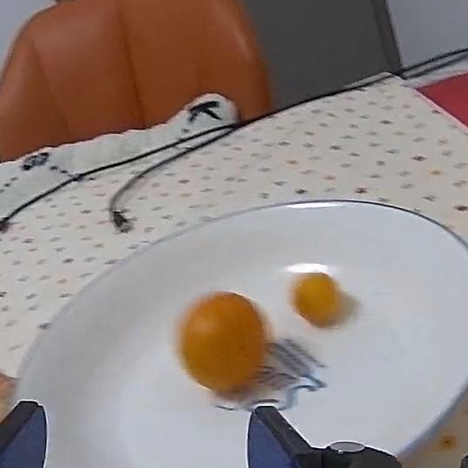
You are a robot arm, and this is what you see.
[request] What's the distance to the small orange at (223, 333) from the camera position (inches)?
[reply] 10.6 in, roughly.
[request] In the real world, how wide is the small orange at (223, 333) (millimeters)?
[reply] Around 38 mm, I'd say.
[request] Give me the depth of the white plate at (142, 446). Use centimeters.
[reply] I'd say 27.6 cm.
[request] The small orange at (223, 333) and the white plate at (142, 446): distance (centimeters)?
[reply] The distance is about 6.2 cm.
